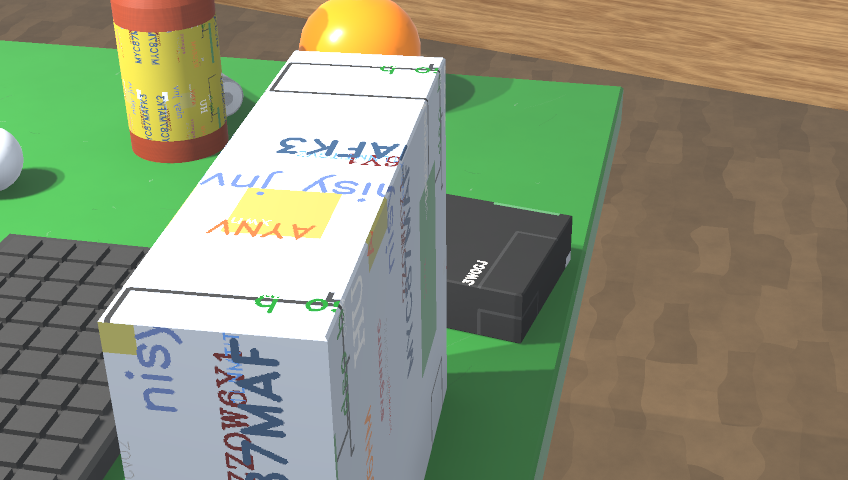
### If you measured straight from the box at (501, 265) to pixel (306, 437) with a ruler, what would you get?
0.279 meters

### Please report the distance between the lens and the box at (501, 265).
0.581 meters

### What's the distance from my viewpoint to pixel (306, 437)?
0.313 meters

### For this photo, is pixel (162, 142) or pixel (582, 366) closer to the camera?
Pixel (162, 142)

